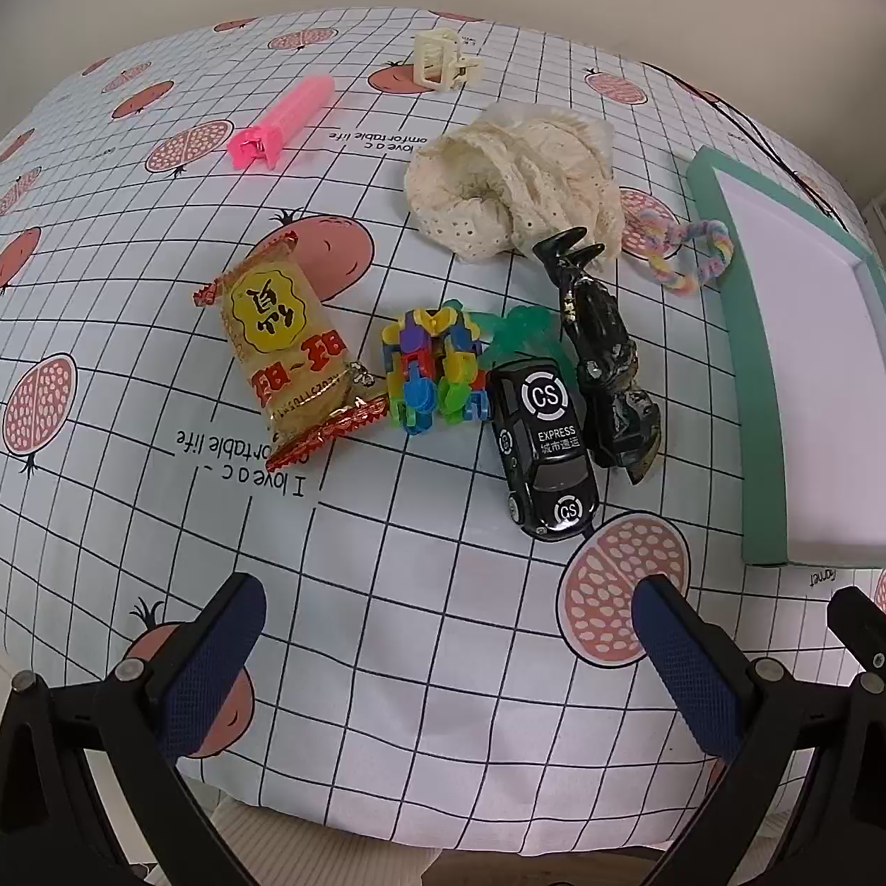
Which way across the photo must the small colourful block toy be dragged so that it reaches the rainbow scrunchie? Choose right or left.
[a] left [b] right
[b] right
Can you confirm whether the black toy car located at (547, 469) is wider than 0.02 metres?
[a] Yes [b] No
[a] Yes
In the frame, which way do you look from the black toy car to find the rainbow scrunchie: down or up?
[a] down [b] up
[b] up
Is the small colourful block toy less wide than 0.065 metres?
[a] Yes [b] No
[a] Yes
